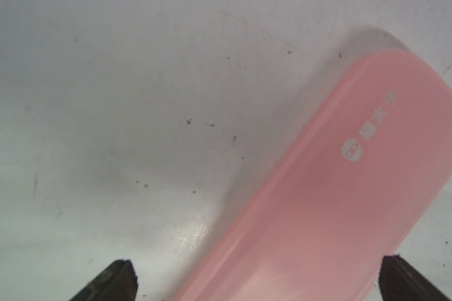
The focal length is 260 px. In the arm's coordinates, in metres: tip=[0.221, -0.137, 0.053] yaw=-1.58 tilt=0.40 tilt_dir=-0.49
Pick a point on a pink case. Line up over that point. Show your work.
Pink case: at (285, 277)
Where the gripper would land: (232, 215)
Gap right in the image ≈ 0.028 m
Gap up in the image ≈ -0.035 m
Image right, in the arm's axes = (cos(yaw), sin(yaw)) = (cos(-1.58), sin(-1.58)) = (-0.009, -1.000)
Image up, in the arm's axes = (-sin(yaw), cos(yaw)) = (1.000, -0.009)
Move = gap right × image right + gap up × image up = 0.028 × (-0.009, -1.000) + (-0.035) × (1.000, -0.009) = (-0.035, -0.028) m
Goal = tip + move = (0.221, -0.137) + (-0.035, -0.028) = (0.186, -0.165) m
Length of the move = √((-0.035)² + (-0.028)²) = 0.045 m
Lined up to begin with (within 0.02 m)? 0.045 ≥ 0.02, so no
